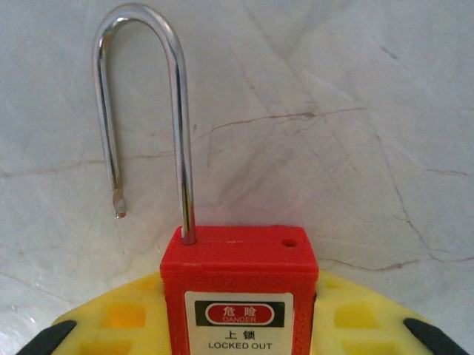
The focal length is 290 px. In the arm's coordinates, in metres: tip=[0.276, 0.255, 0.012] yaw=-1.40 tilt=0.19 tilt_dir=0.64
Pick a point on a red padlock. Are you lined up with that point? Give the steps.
Red padlock: pixel (241, 296)
Spot straight below the gripper: (238, 288)
Offset right in the image ≈ 0.002 m
Offset up in the image ≈ 0.013 m, ignoring height (the point only appears below the landing spot because of the viewpoint)
Image right, in the arm's axes = (cos(yaw), sin(yaw)) = (cos(-1.40), sin(-1.40)) = (0.170, -0.985)
Image up, in the arm's axes = (-sin(yaw), cos(yaw)) = (0.985, 0.170)
Move = offset right × image right + offset up × image up = 0.002 × (0.170, -0.985) + 0.013 × (0.985, 0.170) = (0.013, 0.000) m
New position = tip + move = (0.276, 0.255) + (0.013, 0.000) = (0.289, 0.255) m
Distance to move = √(0.013² + 0.000²) = 0.013 m
Lined up (within 0.02 m)? 0.013 < 0.02, so yes
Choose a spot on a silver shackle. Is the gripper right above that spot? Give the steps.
Silver shackle: pixel (181, 148)
Spot straight below the gripper: (238, 288)
Offset right in the image ≈ -0.014 m
Offset up in the image ≈ 0.046 m
Image right, in the arm's axes = (cos(yaw), sin(yaw)) = (cos(-1.40), sin(-1.40)) = (0.170, -0.985)
Image up, in the arm's axes = (-sin(yaw), cos(yaw)) = (0.985, 0.170)
Move = offset right × image right + offset up × image up = -0.014 × (0.170, -0.985) + 0.046 × (0.985, 0.170) = (0.043, 0.022) m
New position = tip + move = (0.276, 0.255) + (0.043, 0.022) = (0.319, 0.277) m
Distance to move = √(0.043² + 0.022²) = 0.048 m
Lined up (within 0.02 m)? 0.048 ≥ 0.02, so no
